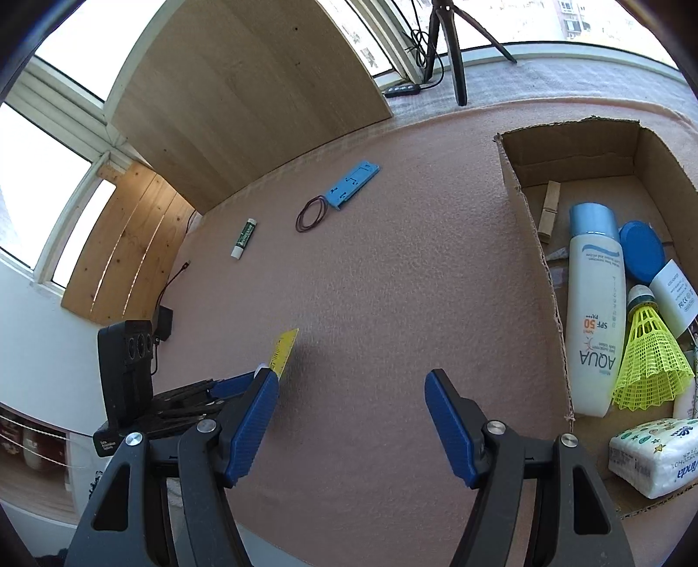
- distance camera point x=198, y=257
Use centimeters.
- 52.0 centimetres
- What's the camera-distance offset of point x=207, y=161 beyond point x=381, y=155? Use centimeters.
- 15.1 centimetres
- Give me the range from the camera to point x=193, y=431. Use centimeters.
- 6.8 centimetres
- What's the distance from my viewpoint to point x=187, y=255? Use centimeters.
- 57.2 centimetres
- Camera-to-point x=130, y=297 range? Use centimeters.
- 50.7 centimetres
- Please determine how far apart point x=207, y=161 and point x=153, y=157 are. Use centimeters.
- 18.0 centimetres
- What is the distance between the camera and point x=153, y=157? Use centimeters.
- 45.7 centimetres
